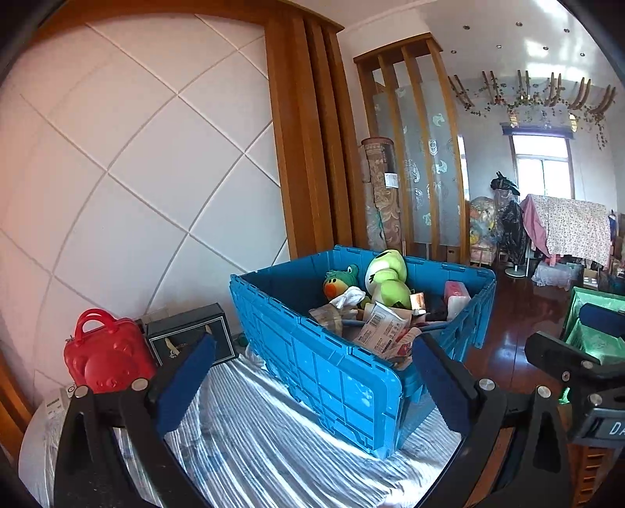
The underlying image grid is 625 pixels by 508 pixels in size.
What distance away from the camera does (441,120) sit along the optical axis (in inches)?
46.54

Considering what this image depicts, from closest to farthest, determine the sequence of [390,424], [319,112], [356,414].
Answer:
[390,424]
[356,414]
[319,112]

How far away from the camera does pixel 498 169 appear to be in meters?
2.612

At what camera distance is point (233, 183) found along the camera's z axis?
0.935 m

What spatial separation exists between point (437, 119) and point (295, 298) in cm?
144.3

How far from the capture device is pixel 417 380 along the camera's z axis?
229 millimetres

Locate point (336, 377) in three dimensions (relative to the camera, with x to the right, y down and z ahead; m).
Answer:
(0.034, 0.152, 0.296)

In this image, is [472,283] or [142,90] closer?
[472,283]

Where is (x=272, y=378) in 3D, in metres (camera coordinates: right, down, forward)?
(-0.110, 0.332, 0.642)

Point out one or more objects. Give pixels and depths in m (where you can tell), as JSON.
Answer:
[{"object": "green frog plush", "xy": [387, 278], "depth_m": 0.520}, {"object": "red bear-shaped case", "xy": [108, 354]}, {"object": "pink tissue pack", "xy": [457, 297], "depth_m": 0.397}, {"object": "small duck plush", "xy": [338, 283], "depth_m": 0.742}, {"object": "dark gift box", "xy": [191, 336]}, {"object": "blue plastic crate", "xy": [313, 364], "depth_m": 0.338}]

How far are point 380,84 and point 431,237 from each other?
1.343m

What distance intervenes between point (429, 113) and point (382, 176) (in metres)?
0.611

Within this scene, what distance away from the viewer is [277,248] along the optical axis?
3.692 ft

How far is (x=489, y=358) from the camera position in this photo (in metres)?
1.381

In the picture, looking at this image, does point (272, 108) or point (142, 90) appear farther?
point (272, 108)

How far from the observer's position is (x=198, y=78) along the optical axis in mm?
717

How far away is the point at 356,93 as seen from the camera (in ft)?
4.637

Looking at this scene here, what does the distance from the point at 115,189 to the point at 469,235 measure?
6.193ft
